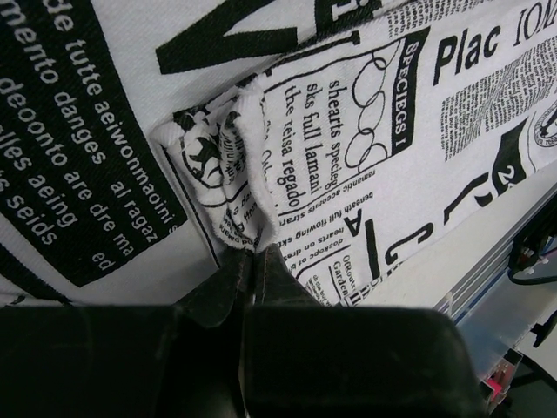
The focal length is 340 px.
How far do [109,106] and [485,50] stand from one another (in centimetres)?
19.0

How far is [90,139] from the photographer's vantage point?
0.306 feet

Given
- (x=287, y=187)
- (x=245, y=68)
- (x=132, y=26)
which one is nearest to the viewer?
(x=132, y=26)

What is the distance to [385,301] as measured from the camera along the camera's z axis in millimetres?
269

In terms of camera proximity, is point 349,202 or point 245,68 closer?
point 245,68

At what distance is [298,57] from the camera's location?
0.114m

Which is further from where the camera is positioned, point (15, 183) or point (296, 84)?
point (296, 84)

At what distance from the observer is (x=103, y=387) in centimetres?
3.0

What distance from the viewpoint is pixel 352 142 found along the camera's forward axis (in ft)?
0.490

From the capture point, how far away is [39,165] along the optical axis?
8.9 centimetres

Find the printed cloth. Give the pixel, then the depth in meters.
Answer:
[222, 174], 0.116 meters

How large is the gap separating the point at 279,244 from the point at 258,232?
1.7 cm

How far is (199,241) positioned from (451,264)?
27.3 cm

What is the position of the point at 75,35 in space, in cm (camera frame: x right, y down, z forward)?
(-4.8, -4.3, 8.2)

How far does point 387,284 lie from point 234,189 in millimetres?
180

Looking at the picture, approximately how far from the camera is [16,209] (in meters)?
0.090

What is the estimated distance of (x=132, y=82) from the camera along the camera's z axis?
0.093 meters

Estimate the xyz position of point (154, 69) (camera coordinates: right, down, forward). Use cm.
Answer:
(-3.3, -4.0, 9.5)
